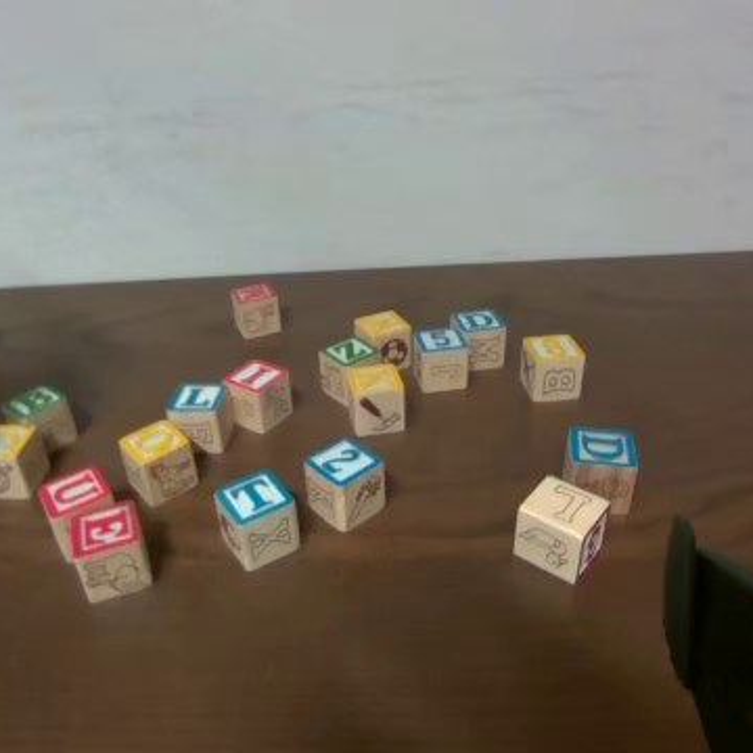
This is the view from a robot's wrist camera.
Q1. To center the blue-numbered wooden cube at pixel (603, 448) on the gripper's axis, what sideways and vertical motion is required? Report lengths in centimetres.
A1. right by 13.8 centimetres; down by 10.0 centimetres

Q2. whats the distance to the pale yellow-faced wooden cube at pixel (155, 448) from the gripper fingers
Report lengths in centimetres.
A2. 27.9 centimetres

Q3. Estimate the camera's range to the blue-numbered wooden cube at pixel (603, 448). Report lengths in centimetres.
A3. 33.2 centimetres

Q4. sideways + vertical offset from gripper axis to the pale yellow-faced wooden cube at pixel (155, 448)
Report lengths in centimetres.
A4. left by 8.8 centimetres; down by 11.4 centimetres

